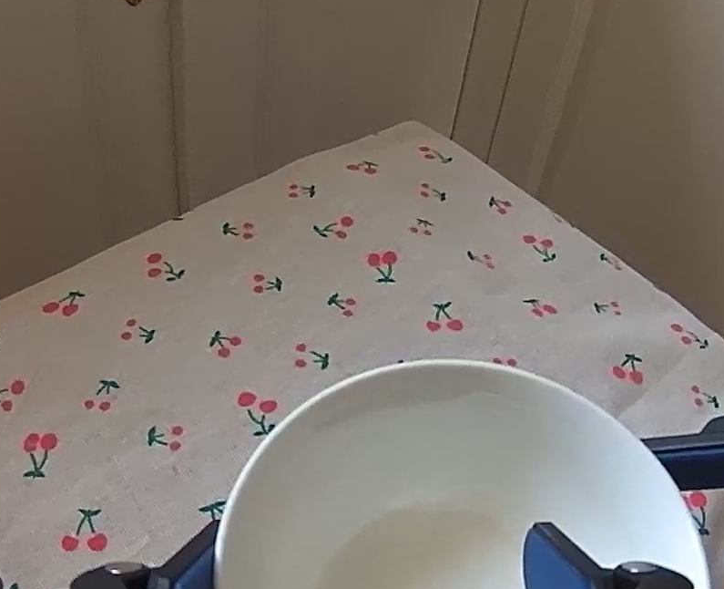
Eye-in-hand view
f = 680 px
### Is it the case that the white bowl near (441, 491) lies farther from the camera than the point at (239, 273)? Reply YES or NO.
NO.

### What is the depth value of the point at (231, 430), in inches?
8 in.

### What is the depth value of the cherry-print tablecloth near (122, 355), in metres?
0.23 m.

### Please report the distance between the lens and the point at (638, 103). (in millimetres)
630 mm.

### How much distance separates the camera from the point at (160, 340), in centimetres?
24 cm.

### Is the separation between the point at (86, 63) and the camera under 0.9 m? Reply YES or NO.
YES.

